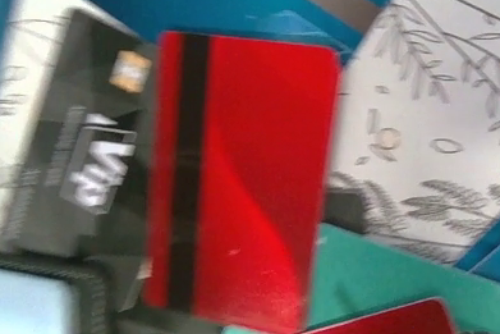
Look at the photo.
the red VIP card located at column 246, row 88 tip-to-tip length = 8.8 centimetres
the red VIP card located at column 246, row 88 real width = 5.5 centimetres
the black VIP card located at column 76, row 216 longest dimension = 7.7 centimetres
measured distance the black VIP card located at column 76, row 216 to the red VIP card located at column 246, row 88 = 7.4 centimetres
